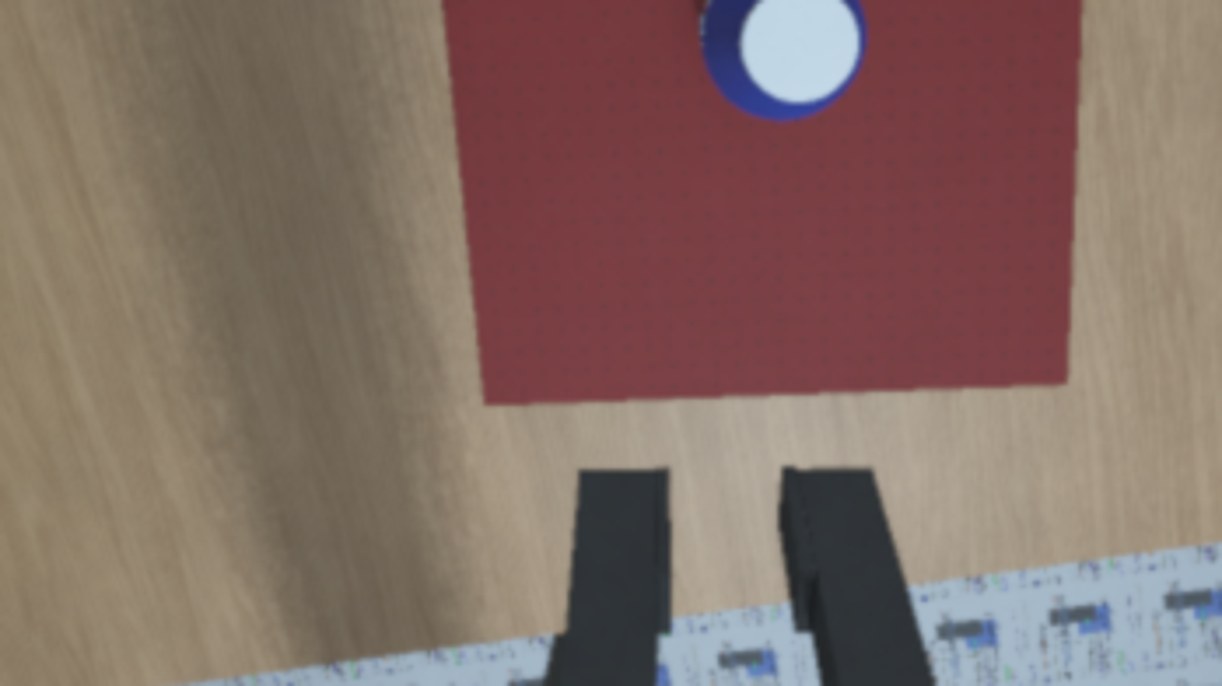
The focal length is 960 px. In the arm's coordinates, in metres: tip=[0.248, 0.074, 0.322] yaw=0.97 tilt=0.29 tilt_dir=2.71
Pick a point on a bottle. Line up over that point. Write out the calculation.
Bottle: at (782, 36)
Going straight down, the gripper lands at: (704, 153)
Error right in the picture ≈ 0.018 m
Error up in the picture ≈ 0.055 m
Picture right, in the arm's axes = (cos(yaw), sin(yaw)) = (cos(0.97), sin(0.97)) = (0.565, 0.825)
Picture up, in the arm's axes = (-sin(yaw), cos(yaw)) = (-0.825, 0.565)
Move = error right × picture right + error up × picture up = 0.018 × (0.565, 0.825) + 0.055 × (-0.825, 0.565) = (-0.035, 0.046) m
New position = tip + move = (0.248, 0.074) + (-0.035, 0.046) = (0.213, 0.120) m
Length of the move = √((-0.035)² + 0.046²) = 0.058 m
Lined up already (within 0.02 m)? 0.058 ≥ 0.02, so no
